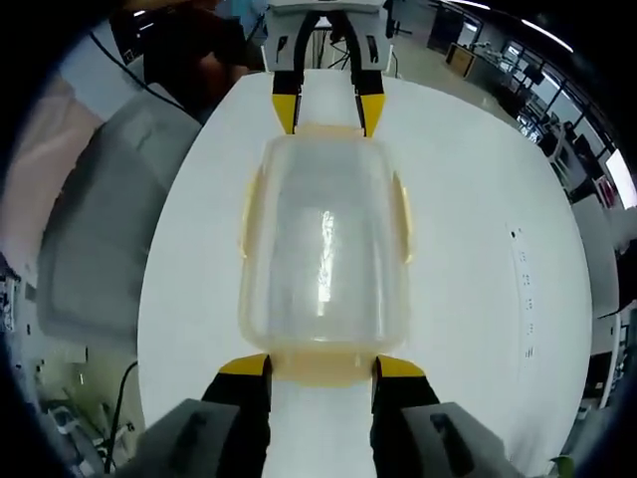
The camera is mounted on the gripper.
Which is farther out, point <465, 247> or point <395, 116>?
a) point <465, 247>
b) point <395, 116>
Answer: b)
What is the distance between point <247, 149> and point <238, 168>, measured point to point?
a) 1.7in
b) 1.0in
c) 0.6in
Answer: a)
Which is closer: point <284, 249>, point <268, 138>?
a) point <268, 138>
b) point <284, 249>
Answer: b)
